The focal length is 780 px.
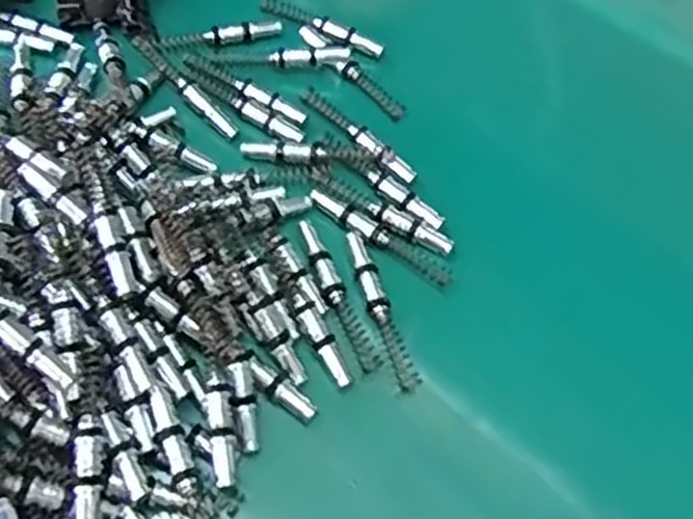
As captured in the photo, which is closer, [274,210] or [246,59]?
[274,210]

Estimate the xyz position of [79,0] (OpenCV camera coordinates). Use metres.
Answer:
(-0.164, -0.159, 0.458)

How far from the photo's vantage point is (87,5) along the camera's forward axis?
462 millimetres

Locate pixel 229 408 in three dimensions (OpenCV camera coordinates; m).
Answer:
(-0.055, 0.068, 0.367)

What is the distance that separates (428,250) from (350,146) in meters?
0.078

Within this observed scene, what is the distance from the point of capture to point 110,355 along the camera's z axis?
360mm

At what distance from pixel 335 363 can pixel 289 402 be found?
0.095 feet

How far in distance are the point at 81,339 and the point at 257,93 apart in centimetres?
18.4

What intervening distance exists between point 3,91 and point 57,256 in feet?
0.446

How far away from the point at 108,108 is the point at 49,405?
176 mm

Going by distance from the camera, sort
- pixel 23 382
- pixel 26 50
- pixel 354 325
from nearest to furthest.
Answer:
1. pixel 23 382
2. pixel 354 325
3. pixel 26 50

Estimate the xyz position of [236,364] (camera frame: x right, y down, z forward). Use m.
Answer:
(-0.052, 0.049, 0.372)

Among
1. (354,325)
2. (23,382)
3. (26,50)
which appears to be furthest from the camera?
(26,50)

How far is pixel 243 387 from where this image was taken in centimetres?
37.4

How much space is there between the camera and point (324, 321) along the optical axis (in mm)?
398

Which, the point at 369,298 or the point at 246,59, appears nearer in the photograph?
the point at 369,298

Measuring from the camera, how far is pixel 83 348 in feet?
1.168

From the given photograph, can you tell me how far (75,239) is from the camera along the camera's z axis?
380 millimetres

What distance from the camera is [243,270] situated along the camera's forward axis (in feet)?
1.284

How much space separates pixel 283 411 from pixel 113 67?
8.90 inches

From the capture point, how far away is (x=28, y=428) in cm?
34.1

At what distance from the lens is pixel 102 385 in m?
0.359
